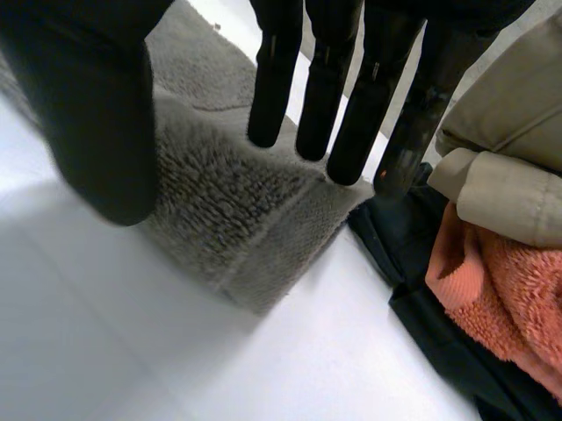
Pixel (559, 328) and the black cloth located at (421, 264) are 3 inches apart.
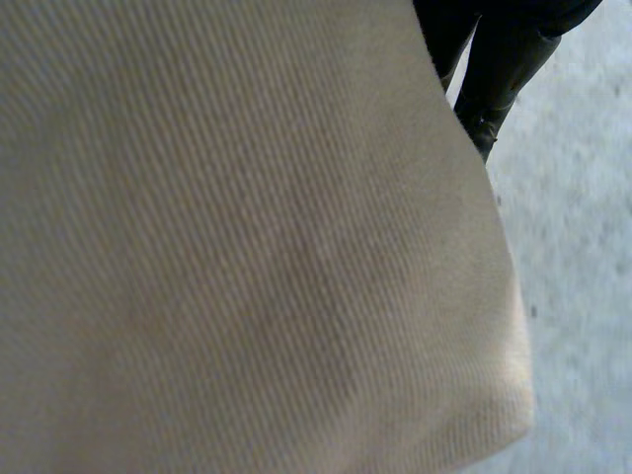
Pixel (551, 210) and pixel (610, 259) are 3 inches apart.
